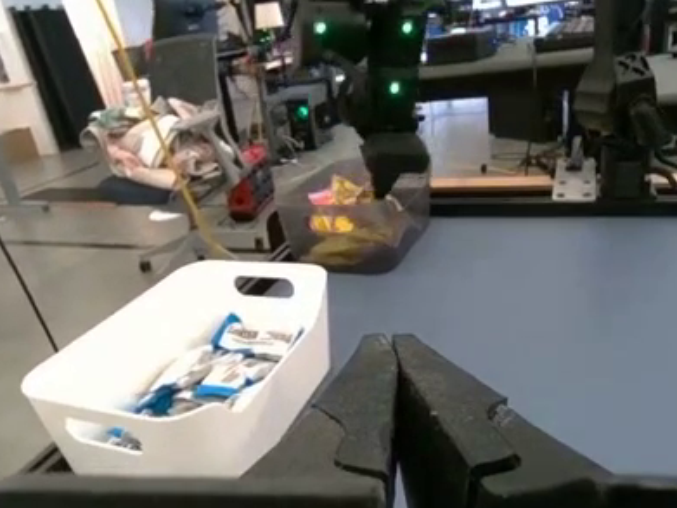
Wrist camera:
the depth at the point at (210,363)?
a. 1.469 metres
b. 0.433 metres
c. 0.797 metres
b
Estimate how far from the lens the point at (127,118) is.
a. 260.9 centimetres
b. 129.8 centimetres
a
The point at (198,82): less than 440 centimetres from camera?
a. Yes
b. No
a
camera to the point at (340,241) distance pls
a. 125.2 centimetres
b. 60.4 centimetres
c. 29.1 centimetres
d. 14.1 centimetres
b
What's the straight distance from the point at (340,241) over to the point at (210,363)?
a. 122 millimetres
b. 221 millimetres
b
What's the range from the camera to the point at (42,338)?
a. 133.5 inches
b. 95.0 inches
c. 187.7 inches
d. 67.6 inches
b
